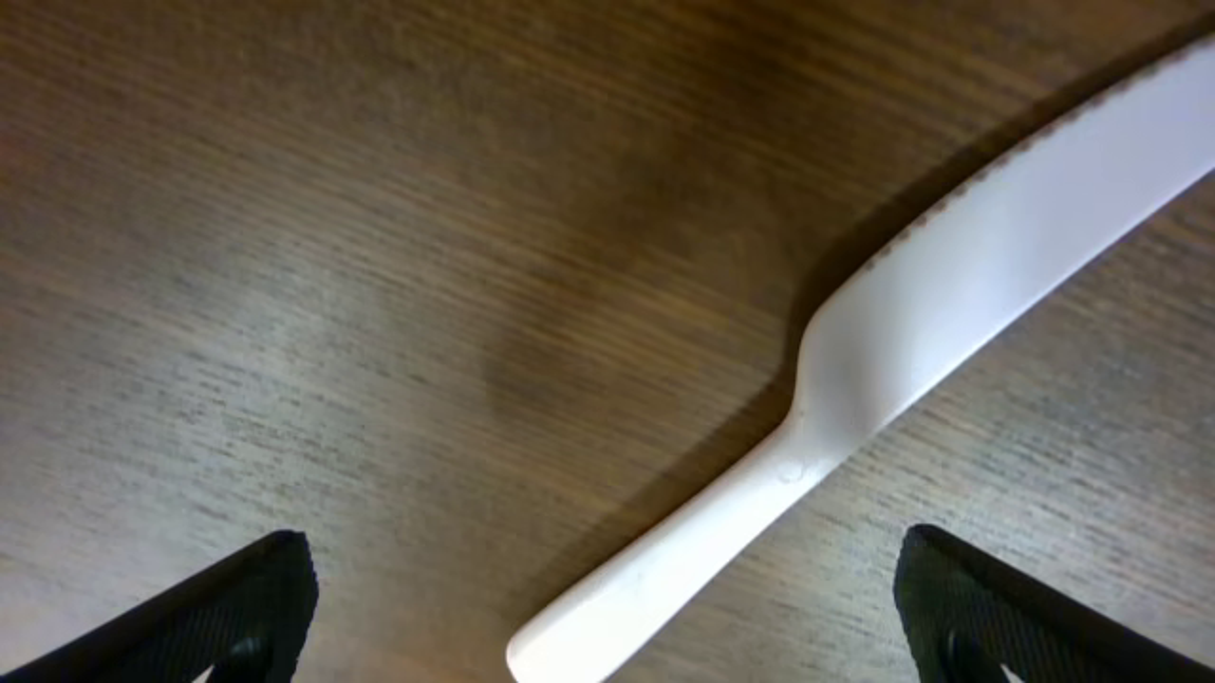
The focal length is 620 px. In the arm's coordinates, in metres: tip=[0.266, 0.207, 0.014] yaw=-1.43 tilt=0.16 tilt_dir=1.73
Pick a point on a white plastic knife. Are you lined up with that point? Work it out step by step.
White plastic knife: at (1073, 188)
Going straight down, the gripper lands at: (625, 466)
Offset right in the picture ≈ 0.059 m
Offset up in the picture ≈ 0.055 m
Picture right, in the arm's axes = (cos(yaw), sin(yaw)) = (cos(-1.43), sin(-1.43)) = (0.140, -0.990)
Picture up, in the arm's axes = (-sin(yaw), cos(yaw)) = (0.990, 0.140)
Move = offset right · picture right + offset up · picture up = 0.059 · (0.140, -0.990) + 0.055 · (0.990, 0.140) = (0.063, -0.051) m
Goal = tip + move = (0.266, 0.207) + (0.063, -0.051) = (0.329, 0.156) m
Length of the move = √(0.063² + (-0.051)²) = 0.081 m
Lined up (within 0.02 m)? 0.081 ≥ 0.02, so no
